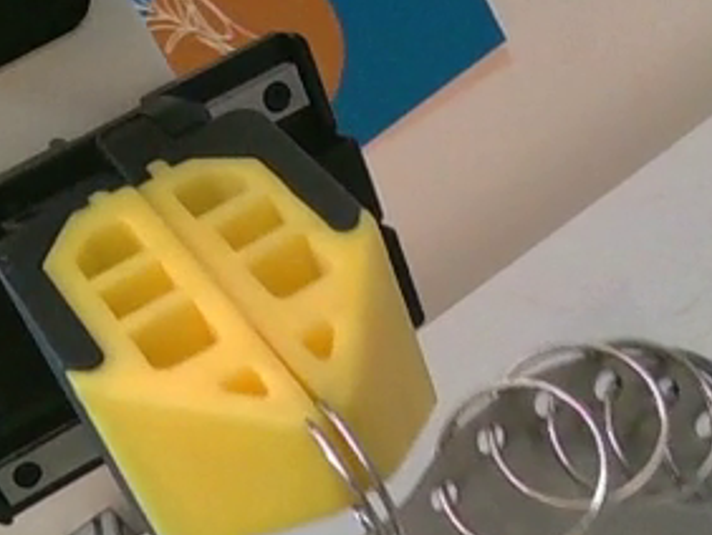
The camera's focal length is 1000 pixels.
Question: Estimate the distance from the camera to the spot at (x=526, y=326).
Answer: 723 mm.

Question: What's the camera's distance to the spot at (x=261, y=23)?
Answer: 761 mm.

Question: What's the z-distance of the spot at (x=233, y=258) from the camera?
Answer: 145 mm.

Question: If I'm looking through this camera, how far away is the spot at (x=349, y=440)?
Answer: 122 mm.

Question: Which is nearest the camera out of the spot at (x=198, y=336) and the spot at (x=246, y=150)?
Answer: The spot at (x=198, y=336).

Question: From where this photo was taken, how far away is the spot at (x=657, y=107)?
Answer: 891 mm.

